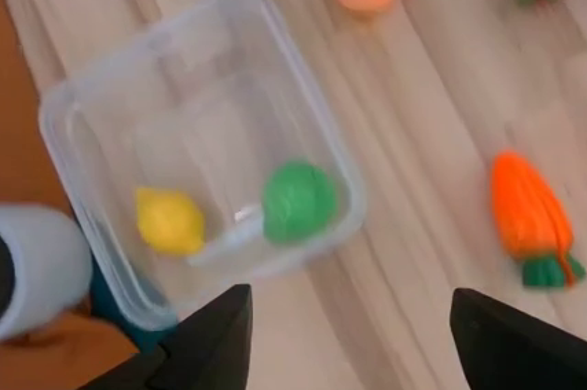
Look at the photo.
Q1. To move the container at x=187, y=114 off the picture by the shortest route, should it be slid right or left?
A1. left

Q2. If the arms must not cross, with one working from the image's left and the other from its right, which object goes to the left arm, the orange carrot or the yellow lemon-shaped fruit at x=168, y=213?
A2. the yellow lemon-shaped fruit

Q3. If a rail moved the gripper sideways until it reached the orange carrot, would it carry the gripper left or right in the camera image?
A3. right

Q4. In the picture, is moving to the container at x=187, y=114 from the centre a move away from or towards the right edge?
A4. away from

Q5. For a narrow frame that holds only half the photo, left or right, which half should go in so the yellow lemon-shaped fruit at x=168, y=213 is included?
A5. left

